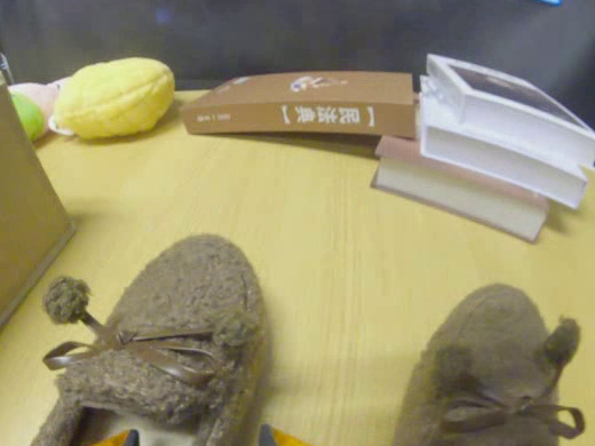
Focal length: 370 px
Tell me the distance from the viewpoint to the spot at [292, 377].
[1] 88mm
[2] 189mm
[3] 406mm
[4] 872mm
2
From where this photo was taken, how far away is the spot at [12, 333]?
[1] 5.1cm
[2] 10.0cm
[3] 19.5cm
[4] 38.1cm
3
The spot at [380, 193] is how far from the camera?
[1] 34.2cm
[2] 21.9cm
1
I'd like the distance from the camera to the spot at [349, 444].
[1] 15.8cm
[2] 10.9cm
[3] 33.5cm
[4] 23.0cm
1
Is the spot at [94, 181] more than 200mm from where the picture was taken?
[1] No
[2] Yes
2
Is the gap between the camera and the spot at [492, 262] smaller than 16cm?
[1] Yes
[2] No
2
